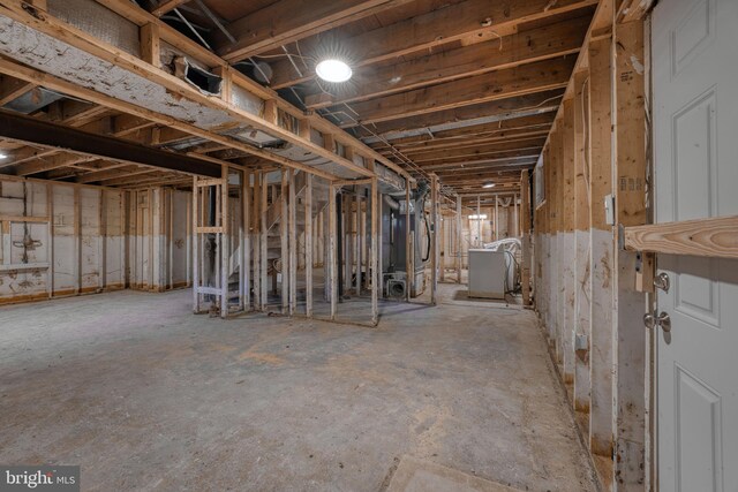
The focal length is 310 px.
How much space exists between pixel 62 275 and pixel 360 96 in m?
7.24

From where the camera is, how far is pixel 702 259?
0.87 metres

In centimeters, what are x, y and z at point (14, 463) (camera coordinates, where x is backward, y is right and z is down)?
(-158, -183, 113)

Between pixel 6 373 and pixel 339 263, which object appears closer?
pixel 6 373

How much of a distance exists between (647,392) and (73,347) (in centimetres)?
469

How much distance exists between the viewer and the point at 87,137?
3.08m

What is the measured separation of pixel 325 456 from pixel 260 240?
3.79m

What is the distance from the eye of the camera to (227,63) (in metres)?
2.03

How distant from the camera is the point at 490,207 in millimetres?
11062

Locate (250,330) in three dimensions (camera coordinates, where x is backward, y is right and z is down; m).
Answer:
(-3.86, -1.50, 1.07)

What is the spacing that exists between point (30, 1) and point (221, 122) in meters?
1.07

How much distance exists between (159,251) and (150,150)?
3.97 m

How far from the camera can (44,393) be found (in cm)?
226

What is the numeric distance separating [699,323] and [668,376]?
11.3 inches

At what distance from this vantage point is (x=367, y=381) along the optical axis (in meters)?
2.45

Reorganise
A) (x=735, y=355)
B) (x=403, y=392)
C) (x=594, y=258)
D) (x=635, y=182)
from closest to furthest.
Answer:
1. (x=735, y=355)
2. (x=635, y=182)
3. (x=594, y=258)
4. (x=403, y=392)

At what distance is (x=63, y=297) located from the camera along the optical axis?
19.5 feet

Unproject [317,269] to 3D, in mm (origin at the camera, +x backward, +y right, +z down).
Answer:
(-10484, -1763, 792)

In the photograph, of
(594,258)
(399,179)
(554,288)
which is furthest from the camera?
(399,179)

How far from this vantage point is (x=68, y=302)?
18.1 feet

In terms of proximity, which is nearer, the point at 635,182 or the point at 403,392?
the point at 635,182

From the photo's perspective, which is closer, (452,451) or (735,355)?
(735,355)

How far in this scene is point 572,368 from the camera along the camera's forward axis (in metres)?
2.37
